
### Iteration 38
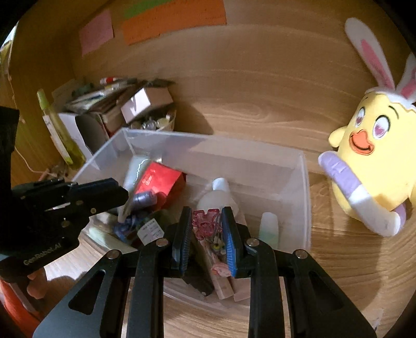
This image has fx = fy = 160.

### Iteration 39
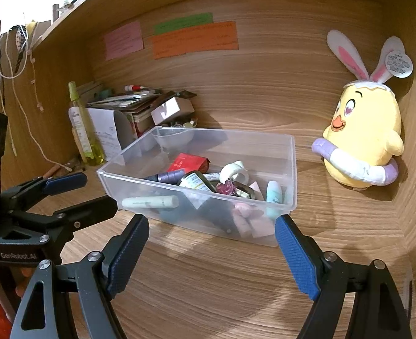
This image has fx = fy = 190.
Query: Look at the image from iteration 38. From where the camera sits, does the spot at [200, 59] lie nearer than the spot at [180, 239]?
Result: no
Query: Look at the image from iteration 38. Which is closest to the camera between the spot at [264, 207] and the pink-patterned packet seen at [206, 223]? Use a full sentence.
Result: Weighing the spot at [264, 207] against the pink-patterned packet seen at [206, 223] for camera distance, the nearer is the pink-patterned packet seen at [206, 223].
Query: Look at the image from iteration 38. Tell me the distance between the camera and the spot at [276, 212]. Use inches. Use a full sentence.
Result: Relative to the camera, the spot at [276, 212] sits at a depth of 7.4 inches.
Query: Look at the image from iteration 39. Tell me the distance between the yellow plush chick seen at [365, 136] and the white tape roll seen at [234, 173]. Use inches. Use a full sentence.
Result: The vector from the yellow plush chick seen at [365, 136] to the white tape roll seen at [234, 173] has a length of 7.8 inches.
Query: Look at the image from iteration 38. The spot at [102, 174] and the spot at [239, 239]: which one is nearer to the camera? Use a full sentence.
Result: In the depth comparison of the spot at [102, 174] and the spot at [239, 239], the closer one is the spot at [239, 239].
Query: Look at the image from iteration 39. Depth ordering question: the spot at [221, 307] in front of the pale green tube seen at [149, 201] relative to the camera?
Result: yes
